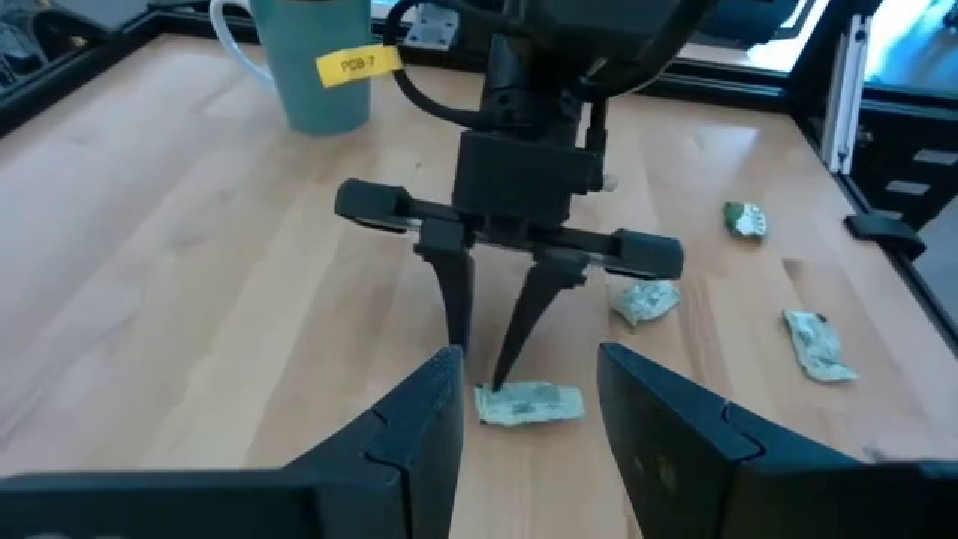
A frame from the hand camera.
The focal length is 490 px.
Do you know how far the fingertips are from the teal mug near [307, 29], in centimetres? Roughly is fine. 36
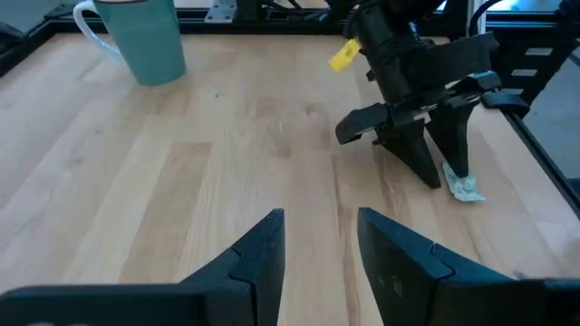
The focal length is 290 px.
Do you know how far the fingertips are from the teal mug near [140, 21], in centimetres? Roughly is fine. 37
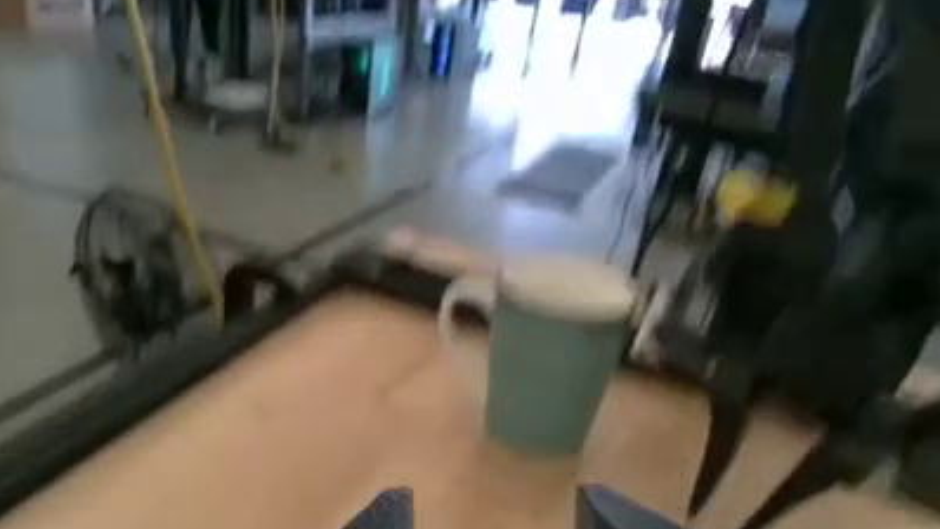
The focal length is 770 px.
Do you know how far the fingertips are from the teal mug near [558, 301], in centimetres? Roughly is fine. 39
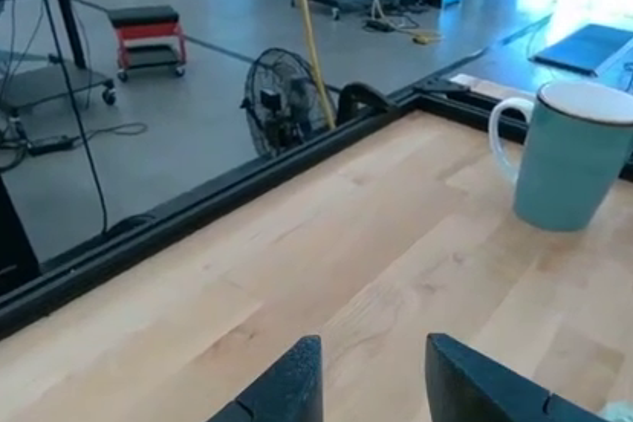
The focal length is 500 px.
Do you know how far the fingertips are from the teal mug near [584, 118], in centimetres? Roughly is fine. 39
